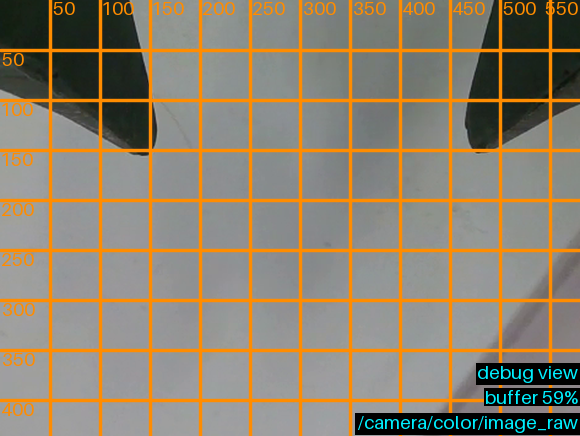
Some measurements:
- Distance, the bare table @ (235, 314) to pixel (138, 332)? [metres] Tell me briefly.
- 0.062 metres
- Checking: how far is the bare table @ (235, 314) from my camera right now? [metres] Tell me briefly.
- Around 0.330 metres.
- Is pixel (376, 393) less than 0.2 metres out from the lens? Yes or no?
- No
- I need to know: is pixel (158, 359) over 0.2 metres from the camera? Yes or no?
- Yes
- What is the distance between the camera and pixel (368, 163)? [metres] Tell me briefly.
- Close to 0.274 metres.
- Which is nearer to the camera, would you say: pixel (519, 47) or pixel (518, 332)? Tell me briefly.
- Pixel (519, 47), I think.
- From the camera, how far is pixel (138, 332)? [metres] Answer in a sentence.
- Pixel (138, 332) sits about 0.332 metres away.
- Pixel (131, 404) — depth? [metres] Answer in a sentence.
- It's about 0.373 metres away.
